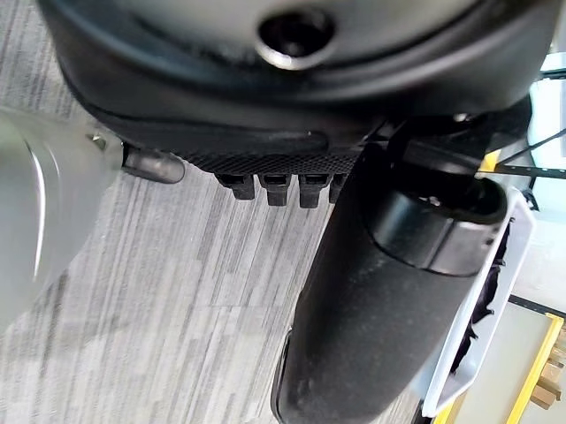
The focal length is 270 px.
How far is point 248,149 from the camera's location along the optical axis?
0.242 ft

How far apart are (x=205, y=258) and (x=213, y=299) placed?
12.5 centimetres

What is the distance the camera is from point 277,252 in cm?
80.1

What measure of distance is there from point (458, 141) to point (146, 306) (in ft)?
2.269

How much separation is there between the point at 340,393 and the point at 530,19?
0.103 m

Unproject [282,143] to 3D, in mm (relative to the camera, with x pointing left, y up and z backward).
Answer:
(4, 21, -70)

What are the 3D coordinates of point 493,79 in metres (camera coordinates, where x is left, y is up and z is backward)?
(-0.035, 0.026, -0.048)

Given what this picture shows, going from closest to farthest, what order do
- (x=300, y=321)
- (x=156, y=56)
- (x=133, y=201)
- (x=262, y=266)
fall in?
(x=156, y=56), (x=300, y=321), (x=133, y=201), (x=262, y=266)

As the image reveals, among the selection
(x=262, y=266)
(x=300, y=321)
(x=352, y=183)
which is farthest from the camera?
(x=262, y=266)

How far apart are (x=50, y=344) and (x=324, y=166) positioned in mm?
691

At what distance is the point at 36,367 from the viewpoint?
512 mm

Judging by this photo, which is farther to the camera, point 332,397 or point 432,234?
point 332,397

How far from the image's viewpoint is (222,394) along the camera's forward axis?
0.841 metres

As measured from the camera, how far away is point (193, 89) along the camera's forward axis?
50 mm

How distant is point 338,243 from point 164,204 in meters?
0.565

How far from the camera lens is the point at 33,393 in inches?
20.46

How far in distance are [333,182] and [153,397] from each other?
805mm

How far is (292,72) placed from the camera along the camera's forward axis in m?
0.049

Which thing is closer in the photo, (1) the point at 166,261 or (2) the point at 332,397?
(2) the point at 332,397

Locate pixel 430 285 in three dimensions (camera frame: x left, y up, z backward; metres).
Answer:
(-0.035, -0.016, -0.071)

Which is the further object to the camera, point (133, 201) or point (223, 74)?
point (133, 201)

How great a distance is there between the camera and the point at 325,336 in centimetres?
8.6

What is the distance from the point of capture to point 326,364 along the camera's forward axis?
8.8cm
